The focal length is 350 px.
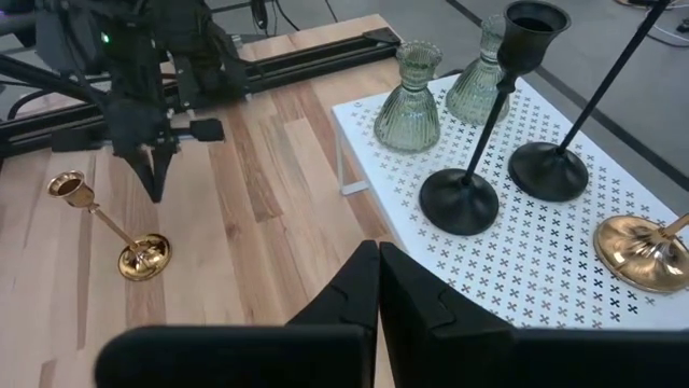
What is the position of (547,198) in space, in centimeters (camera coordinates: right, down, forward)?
(17.6, 0.4, 30.4)

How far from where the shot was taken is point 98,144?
426mm

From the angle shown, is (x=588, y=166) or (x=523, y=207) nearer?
(x=523, y=207)

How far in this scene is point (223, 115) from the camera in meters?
0.627

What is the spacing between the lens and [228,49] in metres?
0.691

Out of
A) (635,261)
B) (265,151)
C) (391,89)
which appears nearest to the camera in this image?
(635,261)

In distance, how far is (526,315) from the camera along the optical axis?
9.84 inches

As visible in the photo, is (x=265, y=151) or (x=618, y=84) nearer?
(x=265, y=151)

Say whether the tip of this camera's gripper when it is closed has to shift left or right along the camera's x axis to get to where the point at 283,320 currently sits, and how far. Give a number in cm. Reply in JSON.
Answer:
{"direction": "left", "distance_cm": 8.3}

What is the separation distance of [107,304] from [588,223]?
1.724 feet

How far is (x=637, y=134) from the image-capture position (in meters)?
1.757

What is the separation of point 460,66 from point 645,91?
3.356 feet

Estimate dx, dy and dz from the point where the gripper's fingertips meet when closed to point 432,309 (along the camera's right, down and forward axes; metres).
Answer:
(0.005, 0.002, -0.045)

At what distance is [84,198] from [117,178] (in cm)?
23.2

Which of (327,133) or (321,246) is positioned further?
(327,133)

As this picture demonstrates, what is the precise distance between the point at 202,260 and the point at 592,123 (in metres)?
2.053

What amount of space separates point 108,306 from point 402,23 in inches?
98.89

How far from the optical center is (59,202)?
1.713ft

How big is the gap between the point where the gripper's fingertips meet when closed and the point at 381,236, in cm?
36.6

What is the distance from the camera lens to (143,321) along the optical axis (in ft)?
1.350

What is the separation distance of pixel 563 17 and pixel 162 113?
41.4cm

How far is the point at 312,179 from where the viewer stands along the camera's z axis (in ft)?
1.748

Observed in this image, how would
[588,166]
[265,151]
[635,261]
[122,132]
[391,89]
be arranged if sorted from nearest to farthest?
[635,261], [588,166], [122,132], [265,151], [391,89]

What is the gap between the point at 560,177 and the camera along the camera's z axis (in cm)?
30.0

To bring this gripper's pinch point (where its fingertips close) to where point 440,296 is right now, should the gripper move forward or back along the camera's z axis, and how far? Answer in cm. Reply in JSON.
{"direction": "back", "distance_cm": 4.1}

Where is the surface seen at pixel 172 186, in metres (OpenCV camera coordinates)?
(-0.263, -0.011, 0.532)

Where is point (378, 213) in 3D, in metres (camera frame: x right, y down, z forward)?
(0.046, 0.028, 0.493)
